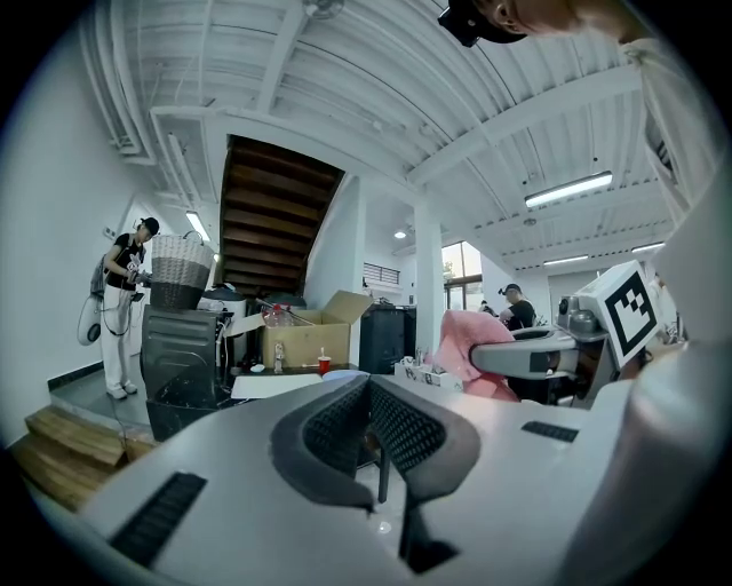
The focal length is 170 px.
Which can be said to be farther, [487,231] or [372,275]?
[372,275]

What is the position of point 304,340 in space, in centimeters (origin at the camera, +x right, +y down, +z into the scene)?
(-38.7, 29.2, 100.6)

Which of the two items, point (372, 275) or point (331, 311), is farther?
point (372, 275)

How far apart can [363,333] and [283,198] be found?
184.9 cm

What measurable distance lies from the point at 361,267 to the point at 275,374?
112.7cm

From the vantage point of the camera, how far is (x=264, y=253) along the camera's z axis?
2.280 meters

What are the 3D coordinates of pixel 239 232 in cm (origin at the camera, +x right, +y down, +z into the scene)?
(-168.8, -79.8, 190.0)

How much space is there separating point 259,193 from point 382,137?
1.513 metres

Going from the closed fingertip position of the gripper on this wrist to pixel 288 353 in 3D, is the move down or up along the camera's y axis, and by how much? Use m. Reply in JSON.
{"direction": "down", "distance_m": 0.309}

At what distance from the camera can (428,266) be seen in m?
1.884

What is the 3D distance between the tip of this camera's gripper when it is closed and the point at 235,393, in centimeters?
77.3

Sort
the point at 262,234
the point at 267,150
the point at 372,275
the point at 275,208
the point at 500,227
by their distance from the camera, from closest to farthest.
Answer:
1. the point at 267,150
2. the point at 275,208
3. the point at 262,234
4. the point at 500,227
5. the point at 372,275

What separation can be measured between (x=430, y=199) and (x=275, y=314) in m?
2.233

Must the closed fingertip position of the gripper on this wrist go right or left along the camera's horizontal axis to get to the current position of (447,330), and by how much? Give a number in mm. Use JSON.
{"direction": "right", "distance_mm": 81}

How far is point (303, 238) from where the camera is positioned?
2.301 m

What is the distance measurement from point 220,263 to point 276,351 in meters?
2.164

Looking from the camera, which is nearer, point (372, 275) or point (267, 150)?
point (267, 150)

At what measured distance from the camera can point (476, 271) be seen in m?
4.089

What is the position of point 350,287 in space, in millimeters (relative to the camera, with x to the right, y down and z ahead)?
(-154, -49, 1551)

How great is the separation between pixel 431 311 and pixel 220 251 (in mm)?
2806

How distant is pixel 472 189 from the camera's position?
6.596 ft

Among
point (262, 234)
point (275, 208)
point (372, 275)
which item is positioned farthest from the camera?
point (372, 275)

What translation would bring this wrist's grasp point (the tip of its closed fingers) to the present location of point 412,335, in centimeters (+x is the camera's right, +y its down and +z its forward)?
(53.5, 46.6, 190.8)

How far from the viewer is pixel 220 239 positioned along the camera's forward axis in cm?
176.8

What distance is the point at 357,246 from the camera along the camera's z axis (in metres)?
1.586

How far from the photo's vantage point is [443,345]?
0.182 metres

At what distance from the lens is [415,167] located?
1.731m
